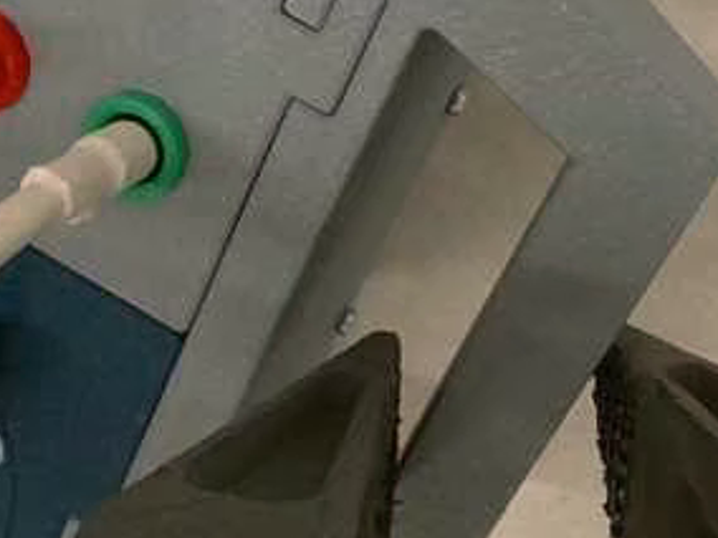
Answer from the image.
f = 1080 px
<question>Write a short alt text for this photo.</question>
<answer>A robot gripper's dark fingers hover over a grey panel with a four-sided cutout and colored round fittings.</answer>
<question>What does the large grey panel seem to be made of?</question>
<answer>It looks like metal, or a smooth material with a metal-like finish.</answer>
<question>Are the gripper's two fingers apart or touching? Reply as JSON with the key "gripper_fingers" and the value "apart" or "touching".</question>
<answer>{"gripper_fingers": "apart"}</answer>
<question>i need the depth for the point at <562, 228>
[centimetres] Format: JSON</question>
<answer>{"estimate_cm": 11.4}</answer>
